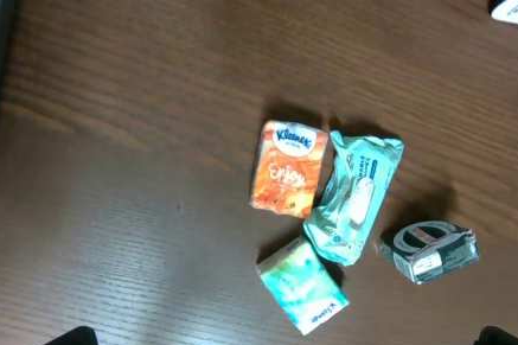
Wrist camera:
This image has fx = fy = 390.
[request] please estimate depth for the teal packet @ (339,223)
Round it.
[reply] Roughly 13 inches
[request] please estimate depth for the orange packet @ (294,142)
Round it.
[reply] Roughly 12 inches
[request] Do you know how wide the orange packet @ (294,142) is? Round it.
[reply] Roughly 2 inches
